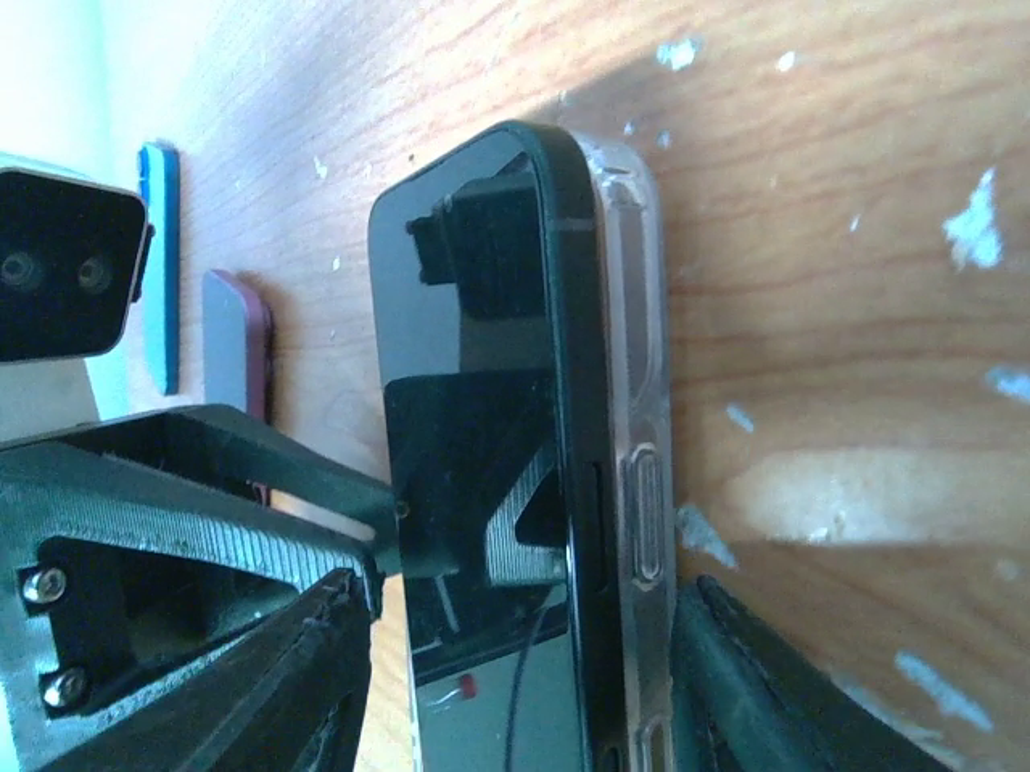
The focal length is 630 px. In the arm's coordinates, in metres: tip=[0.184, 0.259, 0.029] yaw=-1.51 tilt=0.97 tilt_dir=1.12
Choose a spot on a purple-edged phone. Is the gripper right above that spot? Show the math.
Purple-edged phone: pixel (237, 317)
Going straight down, the gripper lands at: (524, 597)
Offset right in the image ≈ -0.180 m
Offset up in the image ≈ 0.049 m
Image right, in the arm's axes = (cos(yaw), sin(yaw)) = (cos(-1.51), sin(-1.51)) = (0.061, -0.998)
Image up, in the arm's axes = (-sin(yaw), cos(yaw)) = (0.998, 0.061)
Move = offset right · image right + offset up · image up = -0.180 · (0.061, -0.998) + 0.049 · (0.998, 0.061) = (0.038, 0.183) m
New position = tip + move = (0.184, 0.259) + (0.038, 0.183) = (0.222, 0.442) m
Distance to move = √(0.038² + 0.183²) = 0.187 m
Lined up (within 0.02 m)? 0.187 ≥ 0.02, so no
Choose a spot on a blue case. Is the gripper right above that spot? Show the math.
Blue case: pixel (158, 160)
Going straight down, the gripper lands at: (524, 597)
Offset right in the image ≈ -0.336 m
Offset up in the image ≈ 0.144 m
Image right, in the arm's axes = (cos(yaw), sin(yaw)) = (cos(-1.51), sin(-1.51)) = (0.061, -0.998)
Image up, in the arm's axes = (-sin(yaw), cos(yaw)) = (0.998, 0.061)
Move = offset right · image right + offset up · image up = -0.336 · (0.061, -0.998) + 0.144 · (0.998, 0.061) = (0.123, 0.344) m
New position = tip + move = (0.184, 0.259) + (0.123, 0.344) = (0.307, 0.603) m
Distance to move = √(0.123² + 0.344²) = 0.365 m
Lined up (within 0.02 m)? 0.365 ≥ 0.02, so no
